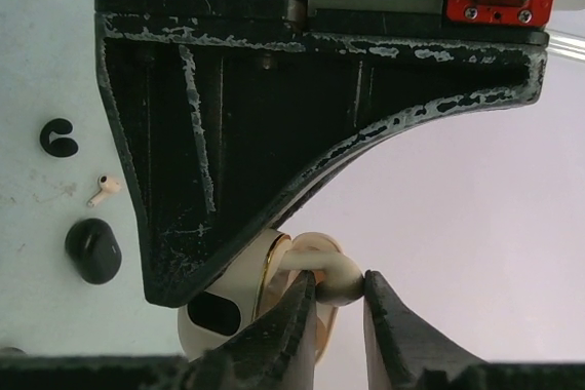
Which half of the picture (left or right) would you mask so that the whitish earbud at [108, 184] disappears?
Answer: left
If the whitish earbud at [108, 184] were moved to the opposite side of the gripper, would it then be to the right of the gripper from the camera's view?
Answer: yes
